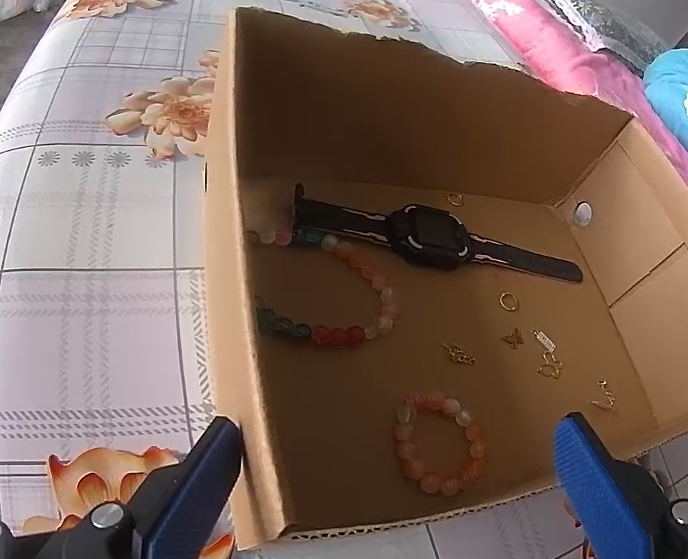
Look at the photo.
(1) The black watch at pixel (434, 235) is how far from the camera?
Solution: It's about 276mm away.
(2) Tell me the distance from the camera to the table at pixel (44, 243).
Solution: 209mm.
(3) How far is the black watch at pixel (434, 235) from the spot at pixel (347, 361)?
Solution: Estimated: 99mm.
